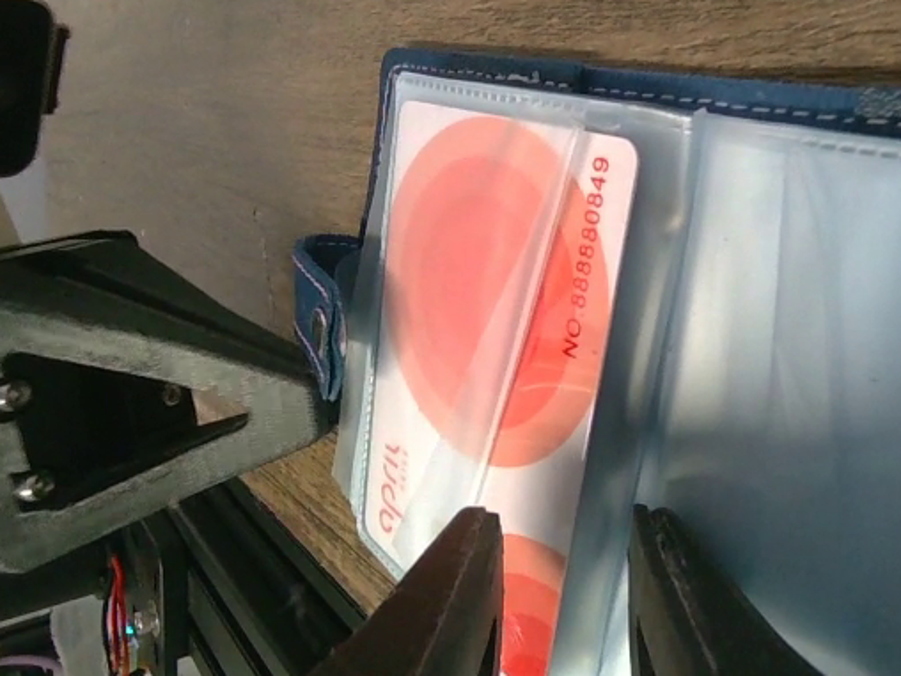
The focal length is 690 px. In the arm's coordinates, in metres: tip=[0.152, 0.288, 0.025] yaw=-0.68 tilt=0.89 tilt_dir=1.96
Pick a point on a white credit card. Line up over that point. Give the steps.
White credit card: at (508, 282)
Spot straight below the gripper: (582, 543)
Gap right in the picture ~ -0.012 m
Gap up in the picture ~ 0.037 m
Picture right, in the arm's axes = (cos(yaw), sin(yaw)) = (cos(-0.68), sin(-0.68)) = (0.778, -0.629)
Picture up, in the arm's axes = (-sin(yaw), cos(yaw)) = (0.629, 0.778)
Move = gap right * picture right + gap up * picture up = -0.012 * (0.778, -0.629) + 0.037 * (0.629, 0.778) = (0.014, 0.036) m
Goal = tip + move = (0.152, 0.288) + (0.014, 0.036) = (0.166, 0.324) m
Length of the move = sqrt(0.014**2 + 0.036**2) = 0.039 m
Already lined up (within 0.02 m)? 0.039 >= 0.02, so no
